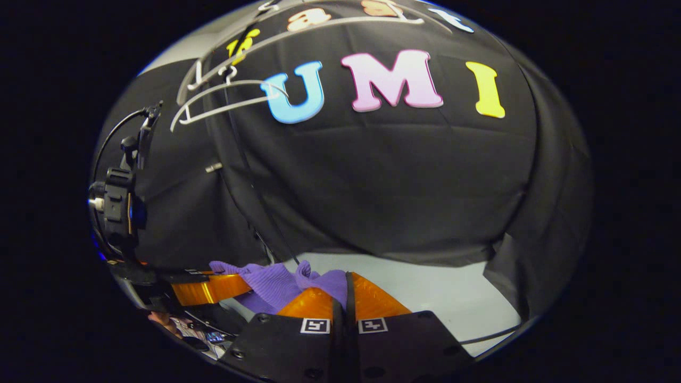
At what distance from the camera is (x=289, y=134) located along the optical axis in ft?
2.30

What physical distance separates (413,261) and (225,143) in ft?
4.54

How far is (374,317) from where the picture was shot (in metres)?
0.07

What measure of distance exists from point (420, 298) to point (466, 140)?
89.0 centimetres

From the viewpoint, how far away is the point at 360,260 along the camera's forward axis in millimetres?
1009

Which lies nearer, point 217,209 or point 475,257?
point 475,257

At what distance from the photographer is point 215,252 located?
2.992 ft

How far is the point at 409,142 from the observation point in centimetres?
58.5

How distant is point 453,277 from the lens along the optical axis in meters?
0.73

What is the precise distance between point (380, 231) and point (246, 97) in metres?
1.08

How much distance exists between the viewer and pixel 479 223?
0.67m

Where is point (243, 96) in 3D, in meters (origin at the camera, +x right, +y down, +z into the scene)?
(-0.515, -0.592, 0.630)

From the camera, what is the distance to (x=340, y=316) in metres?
0.07

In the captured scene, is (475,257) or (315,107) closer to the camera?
(315,107)

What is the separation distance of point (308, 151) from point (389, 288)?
91.2 cm

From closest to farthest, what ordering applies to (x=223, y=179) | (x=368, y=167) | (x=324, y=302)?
(x=324, y=302) < (x=368, y=167) < (x=223, y=179)

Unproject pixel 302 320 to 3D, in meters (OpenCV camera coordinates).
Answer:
(-0.020, 0.072, 0.063)

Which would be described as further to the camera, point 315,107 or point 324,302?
point 315,107

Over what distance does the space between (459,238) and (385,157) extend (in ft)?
2.19

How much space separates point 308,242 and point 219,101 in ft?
3.90

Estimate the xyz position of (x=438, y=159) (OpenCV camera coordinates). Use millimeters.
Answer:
(381, -162, 585)

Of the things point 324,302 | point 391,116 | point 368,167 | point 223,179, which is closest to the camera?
point 324,302

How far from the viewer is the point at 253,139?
0.74 m
